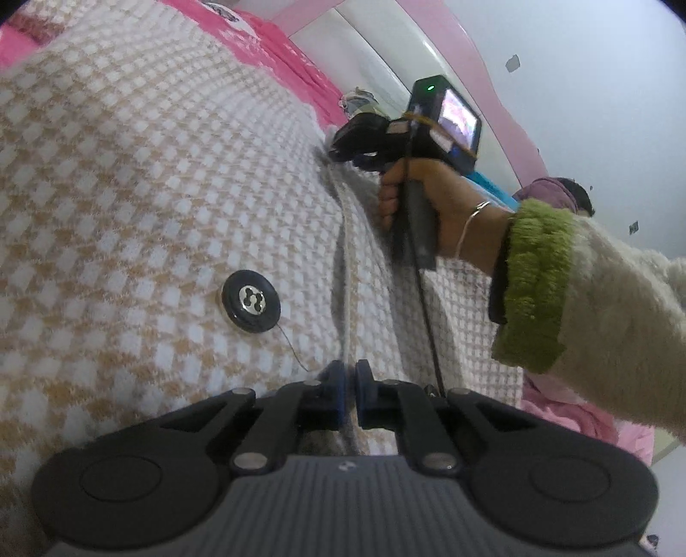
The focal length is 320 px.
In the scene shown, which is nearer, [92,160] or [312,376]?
[92,160]

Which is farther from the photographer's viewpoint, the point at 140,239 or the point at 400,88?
the point at 400,88

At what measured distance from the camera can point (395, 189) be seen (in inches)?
10.89

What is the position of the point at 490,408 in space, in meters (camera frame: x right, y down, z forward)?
(0.041, 0.034, 0.080)

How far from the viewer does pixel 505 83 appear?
0.97 meters

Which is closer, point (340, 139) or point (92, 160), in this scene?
point (92, 160)

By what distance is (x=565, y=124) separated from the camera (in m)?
1.04

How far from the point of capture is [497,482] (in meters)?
0.05

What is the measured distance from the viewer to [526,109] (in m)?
1.02

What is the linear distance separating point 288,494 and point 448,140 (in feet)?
0.94

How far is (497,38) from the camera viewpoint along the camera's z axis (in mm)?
855

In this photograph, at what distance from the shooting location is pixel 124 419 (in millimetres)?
67

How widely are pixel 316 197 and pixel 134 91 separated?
15.7 centimetres

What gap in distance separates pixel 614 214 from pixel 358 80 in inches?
59.14

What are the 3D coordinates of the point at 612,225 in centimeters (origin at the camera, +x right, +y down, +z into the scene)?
(149.0, -36.5, 129.0)

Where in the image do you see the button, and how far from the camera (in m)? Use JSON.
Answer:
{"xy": [251, 306], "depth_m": 0.127}

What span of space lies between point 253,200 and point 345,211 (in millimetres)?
105

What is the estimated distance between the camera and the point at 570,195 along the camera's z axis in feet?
2.80
